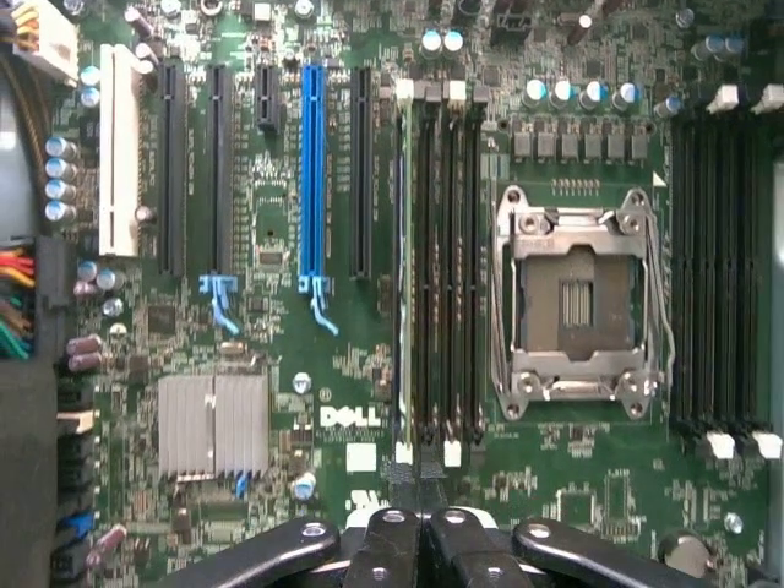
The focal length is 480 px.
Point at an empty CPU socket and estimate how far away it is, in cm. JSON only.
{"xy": [575, 299], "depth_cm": 21.4}
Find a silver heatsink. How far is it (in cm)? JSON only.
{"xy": [213, 424], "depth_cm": 20.6}
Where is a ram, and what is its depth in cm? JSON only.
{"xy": [403, 270], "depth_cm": 20.0}
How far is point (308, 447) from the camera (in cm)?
21.3
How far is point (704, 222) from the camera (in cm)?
21.3
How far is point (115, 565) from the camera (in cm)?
21.0
